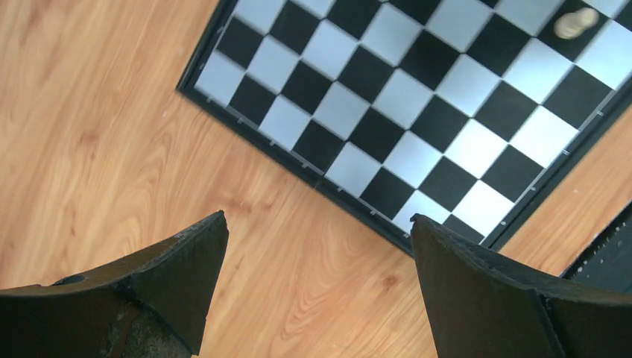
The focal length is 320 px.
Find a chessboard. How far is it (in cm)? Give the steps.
Location: (424, 104)
Edge pixels: (229, 126), (609, 126)
Size in pixels = 609 − 229 = 380 px
Physical size ≈ 30.5 cm
Distance from the camera = focal length × physical size ÷ size in pixels = 320 × 30.5 ÷ 380 = 25.7 cm
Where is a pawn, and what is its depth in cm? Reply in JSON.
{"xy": [575, 22], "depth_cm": 22.2}
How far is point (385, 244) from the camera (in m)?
0.308
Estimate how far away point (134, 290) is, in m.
0.075
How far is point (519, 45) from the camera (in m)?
0.240
